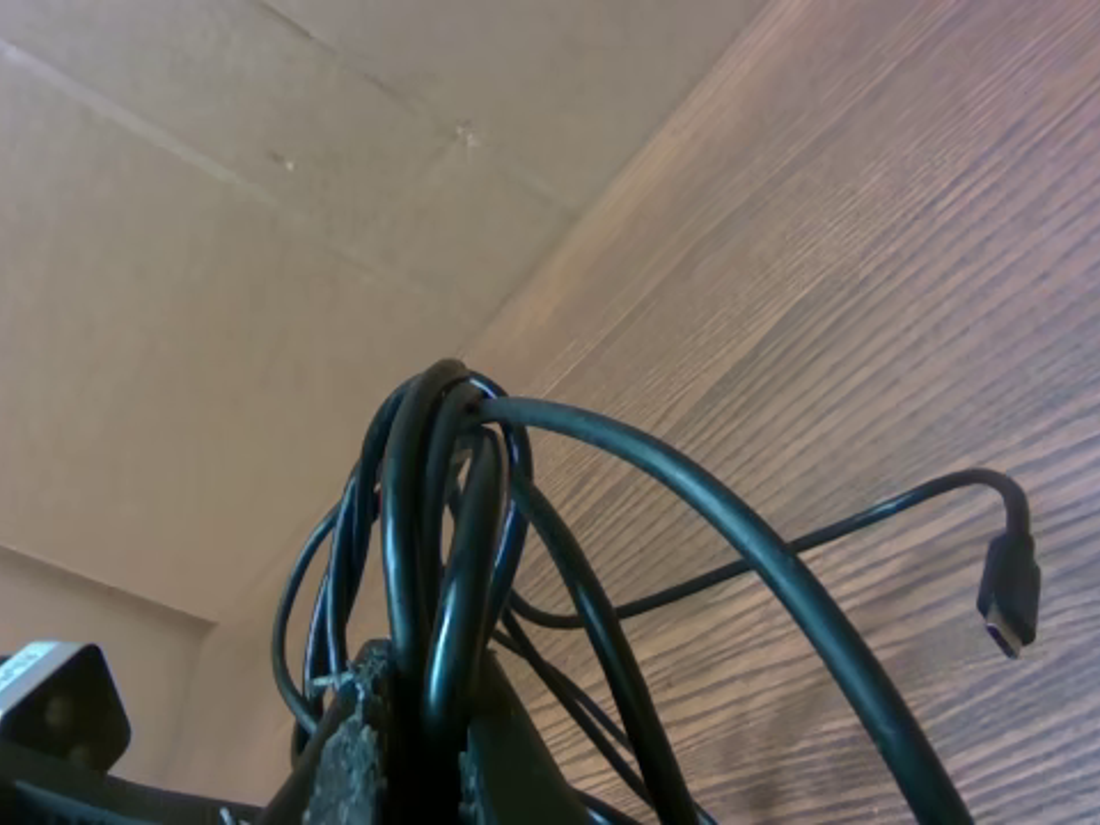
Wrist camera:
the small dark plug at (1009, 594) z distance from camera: 0.23 m
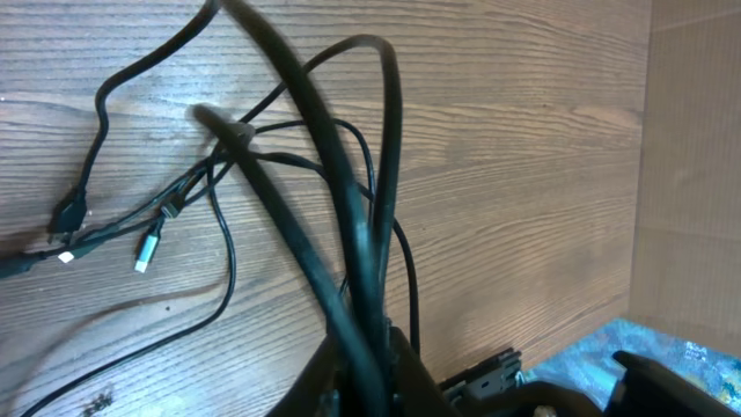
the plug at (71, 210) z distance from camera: 0.27 m
